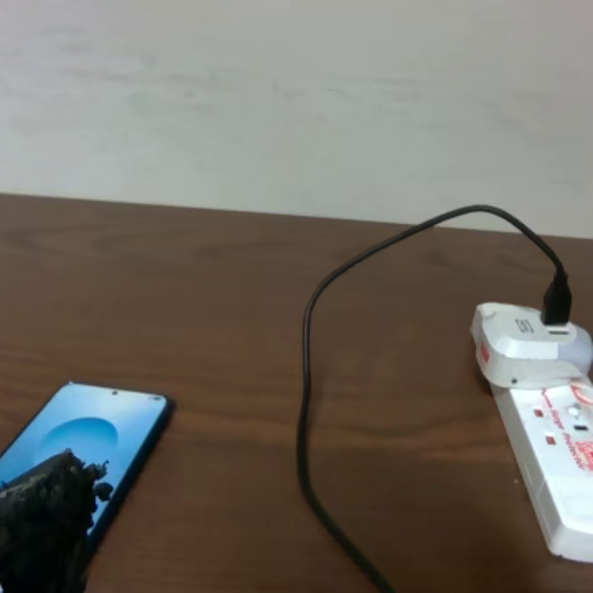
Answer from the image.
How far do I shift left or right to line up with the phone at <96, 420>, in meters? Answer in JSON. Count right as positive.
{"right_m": -0.144}
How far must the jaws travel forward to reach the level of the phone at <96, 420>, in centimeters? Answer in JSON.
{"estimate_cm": 18.3}
